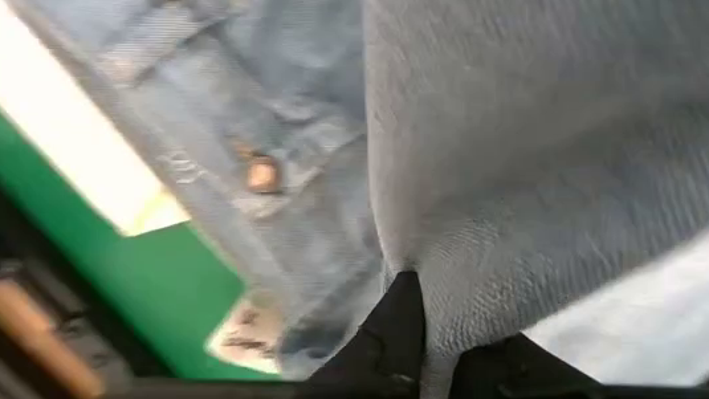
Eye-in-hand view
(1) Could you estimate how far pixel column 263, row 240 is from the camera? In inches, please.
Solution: 8.4 inches or so.
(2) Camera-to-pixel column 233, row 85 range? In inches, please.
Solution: Estimated at 7.8 inches.
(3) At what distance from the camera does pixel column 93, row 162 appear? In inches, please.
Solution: Around 8.4 inches.
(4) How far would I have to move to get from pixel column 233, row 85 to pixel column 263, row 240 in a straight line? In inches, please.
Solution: Around 2.9 inches.
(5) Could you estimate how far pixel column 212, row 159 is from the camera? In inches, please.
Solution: Depth: 8.0 inches.
